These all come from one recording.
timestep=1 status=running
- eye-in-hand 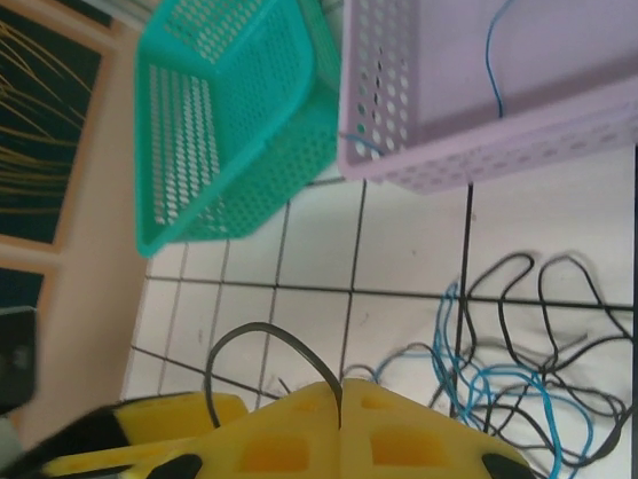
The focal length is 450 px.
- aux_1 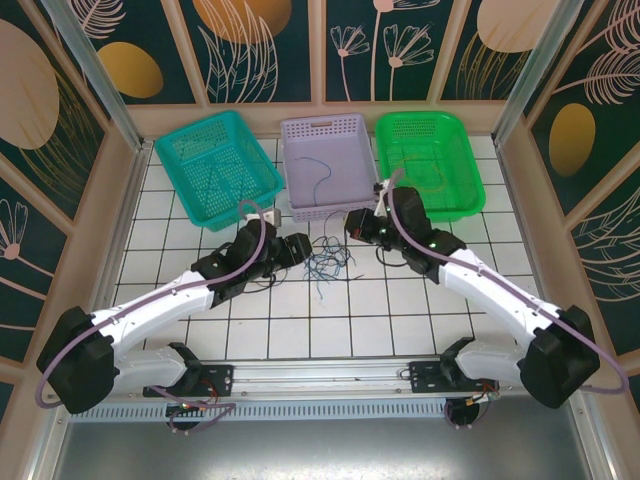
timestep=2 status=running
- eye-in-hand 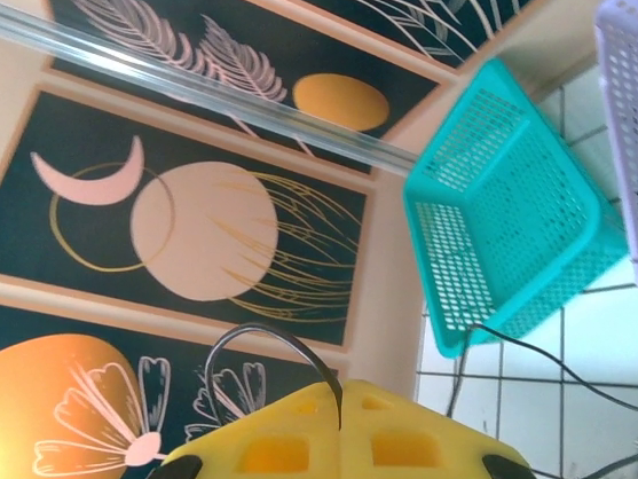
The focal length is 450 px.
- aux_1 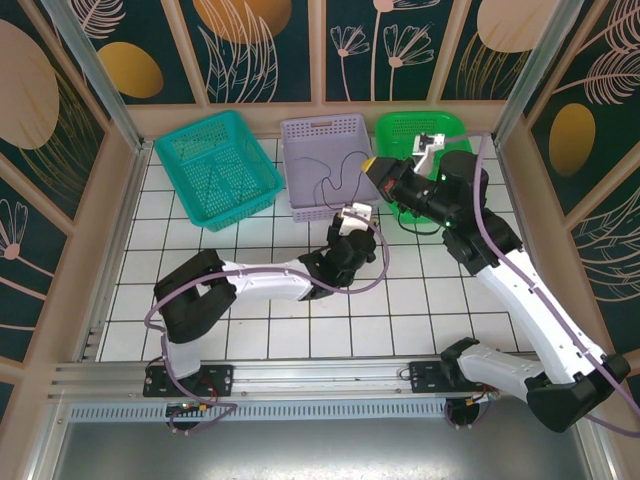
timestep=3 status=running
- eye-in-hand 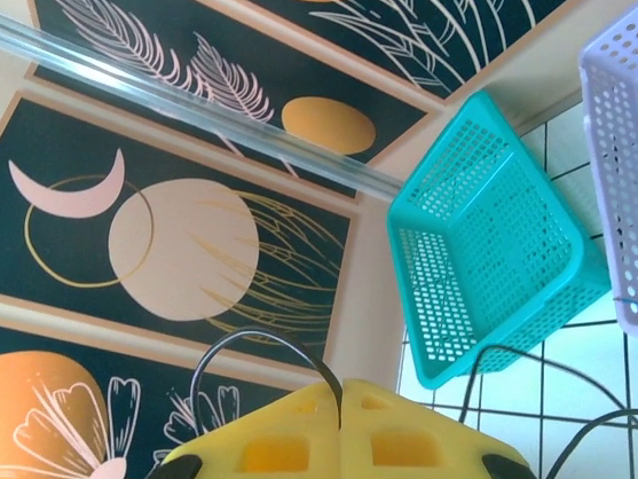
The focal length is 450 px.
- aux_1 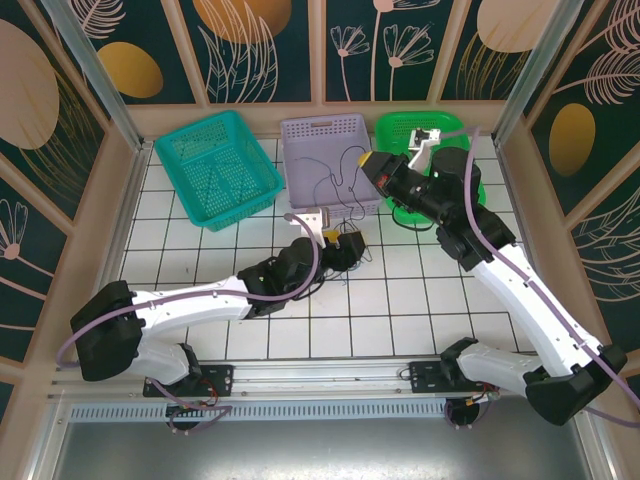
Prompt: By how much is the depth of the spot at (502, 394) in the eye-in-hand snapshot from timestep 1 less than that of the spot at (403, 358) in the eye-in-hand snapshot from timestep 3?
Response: 519 millimetres.

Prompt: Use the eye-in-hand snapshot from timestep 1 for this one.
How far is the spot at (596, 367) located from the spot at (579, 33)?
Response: Roughly 202 millimetres.

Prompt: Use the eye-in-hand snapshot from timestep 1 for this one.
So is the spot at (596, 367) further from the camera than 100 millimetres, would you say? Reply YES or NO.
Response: YES.

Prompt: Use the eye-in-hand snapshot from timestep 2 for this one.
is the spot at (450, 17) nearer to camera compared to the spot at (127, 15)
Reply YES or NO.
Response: YES.

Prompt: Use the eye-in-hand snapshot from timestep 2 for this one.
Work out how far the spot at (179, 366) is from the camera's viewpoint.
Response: Roughly 733 millimetres.

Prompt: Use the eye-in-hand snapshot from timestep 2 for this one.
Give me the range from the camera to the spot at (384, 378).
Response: Roughly 843 millimetres.

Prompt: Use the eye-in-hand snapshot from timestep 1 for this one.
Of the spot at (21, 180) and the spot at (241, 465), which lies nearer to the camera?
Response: The spot at (241, 465).

